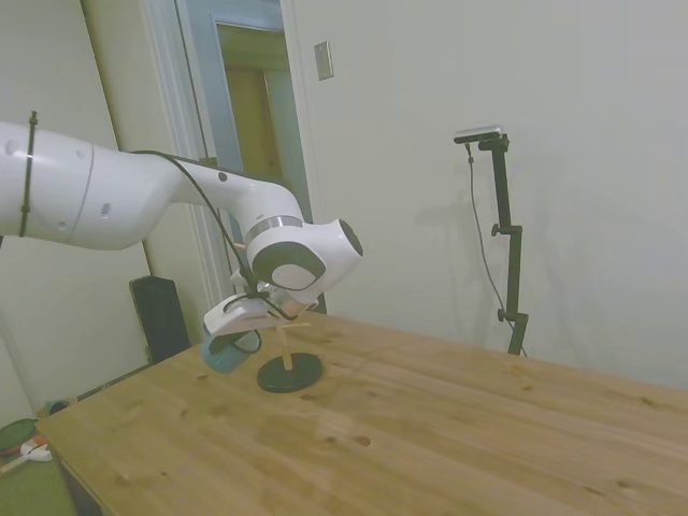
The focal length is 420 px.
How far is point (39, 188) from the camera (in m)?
0.39
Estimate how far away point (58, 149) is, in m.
0.40
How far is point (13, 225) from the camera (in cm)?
39.1
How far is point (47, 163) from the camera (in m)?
0.39
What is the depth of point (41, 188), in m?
0.39
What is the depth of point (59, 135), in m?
0.42
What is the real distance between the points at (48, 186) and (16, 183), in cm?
2.3
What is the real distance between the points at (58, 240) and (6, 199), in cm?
6.3
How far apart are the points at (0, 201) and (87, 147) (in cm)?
9.2
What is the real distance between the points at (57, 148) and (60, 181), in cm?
3.3
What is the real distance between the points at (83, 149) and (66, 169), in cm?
3.2
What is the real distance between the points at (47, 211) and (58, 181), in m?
0.03
